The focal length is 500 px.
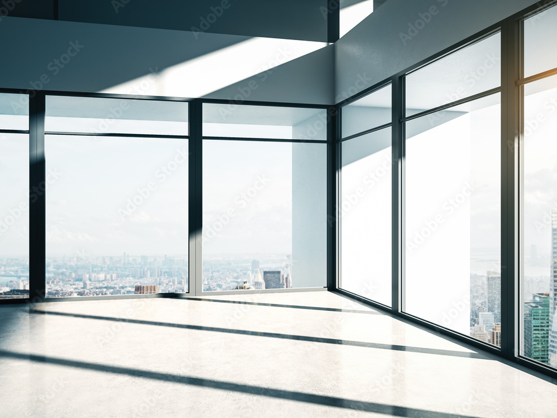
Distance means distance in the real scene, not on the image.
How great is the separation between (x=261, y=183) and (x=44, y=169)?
3245 mm

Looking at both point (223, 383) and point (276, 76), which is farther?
point (276, 76)

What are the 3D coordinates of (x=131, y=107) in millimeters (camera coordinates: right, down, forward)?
(-2257, -1564, 7811)

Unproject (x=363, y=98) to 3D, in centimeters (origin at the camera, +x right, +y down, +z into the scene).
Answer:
(128, -165, 752)

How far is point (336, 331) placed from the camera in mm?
5548

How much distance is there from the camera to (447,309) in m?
5.56

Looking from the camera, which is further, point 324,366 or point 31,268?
point 31,268

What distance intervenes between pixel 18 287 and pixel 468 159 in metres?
6.40

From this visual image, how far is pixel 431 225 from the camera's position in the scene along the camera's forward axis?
19.6 ft

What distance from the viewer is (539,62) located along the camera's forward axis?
13.6 feet

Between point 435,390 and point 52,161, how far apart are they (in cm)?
627

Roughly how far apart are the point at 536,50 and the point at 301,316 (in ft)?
13.0

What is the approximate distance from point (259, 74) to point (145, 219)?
293 centimetres

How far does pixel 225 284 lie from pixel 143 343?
3052 mm

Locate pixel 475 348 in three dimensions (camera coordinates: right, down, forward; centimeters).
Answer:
(191, 135, 483)

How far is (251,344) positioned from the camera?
501cm

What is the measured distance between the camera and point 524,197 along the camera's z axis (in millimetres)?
4352

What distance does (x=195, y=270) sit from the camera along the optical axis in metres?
7.93

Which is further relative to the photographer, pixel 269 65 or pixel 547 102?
pixel 269 65

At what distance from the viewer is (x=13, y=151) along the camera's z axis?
24.4 ft

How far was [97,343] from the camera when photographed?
511 centimetres
